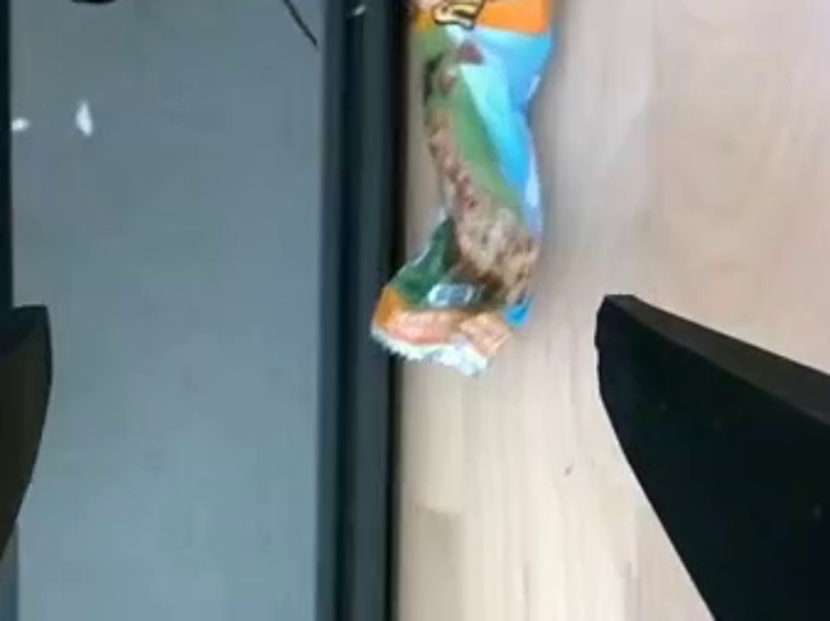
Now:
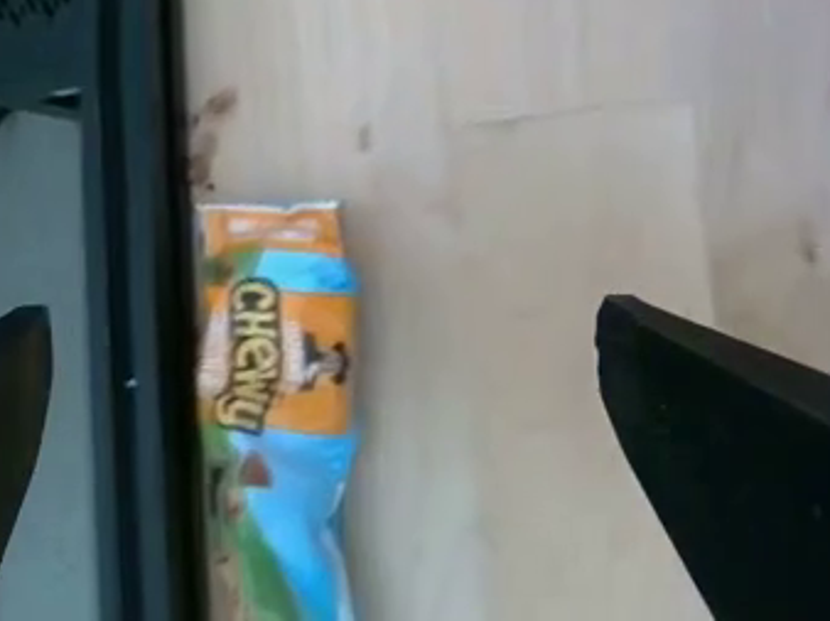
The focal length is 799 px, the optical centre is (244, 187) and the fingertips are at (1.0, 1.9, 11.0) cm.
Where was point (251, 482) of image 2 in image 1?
[466, 60]
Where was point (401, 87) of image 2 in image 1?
out of view
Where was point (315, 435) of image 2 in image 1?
[519, 34]
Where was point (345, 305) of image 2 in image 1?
out of view
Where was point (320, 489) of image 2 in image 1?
[519, 80]
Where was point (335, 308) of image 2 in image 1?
out of view
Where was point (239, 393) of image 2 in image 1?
[456, 0]
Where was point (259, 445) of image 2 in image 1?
[472, 36]
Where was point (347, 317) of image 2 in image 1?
out of view
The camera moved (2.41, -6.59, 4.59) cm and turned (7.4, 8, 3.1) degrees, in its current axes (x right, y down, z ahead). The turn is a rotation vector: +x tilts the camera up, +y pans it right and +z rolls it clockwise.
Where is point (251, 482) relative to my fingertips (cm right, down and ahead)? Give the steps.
Match in image 1: (466, 60)
Lens distortion: small
Corrected for the turn = (466, 60) rotated by (-7.4, -8, -3.1) degrees = (343, 158)
Parallax in y = 158 − 482 = -324 px
Pixels from centre = 158 − 187 = -29 px
Depth = (focal length × move down − pixels from centre × move ahead) / parallax = (799 × (-6.59) − (-29) × 4.59) / (-324) = (-5265.41 − (-133.11)) / (-324) = -5132.3 / (-324) = 15.8 cm
Right of the camera = (x − centre x) × depth / focal length = (251 − 244) × 15.8 / 799 = 0.1 cm
Down from the camera = (y − centre y) × depth / focal length = (482 − 187) × 15.8 / 799 = 5.8 cm
From the fingertips = (right, down, depth) − fingertips = (0.1, 5.8, 15.8) − (1.0, 1.9, 11.0) = (-0.9, 3.9, 4.8) cm
Is that point where the fingertips would close? no
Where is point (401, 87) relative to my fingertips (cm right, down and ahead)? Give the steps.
Match in image 1: out of view, so can't triangulate
Depth ≈ 17.5 cm
Right of the camera = (x − centre x) × depth / focal length = (401 − 244) × 17.5 / 799 = 3.4 cm
Down from the camera = (y − centre y) × depth / focal length = (87 − 187) × 17.5 / 799 = -2.2 cm
From the fingertips = (right, down, depth) − fingertips = (3.4, -2.2, 17.5) − (1.0, 1.9, 11.0) = (2.4, -4.1, 6.5) cm
Is that point where the fingertips would close? no
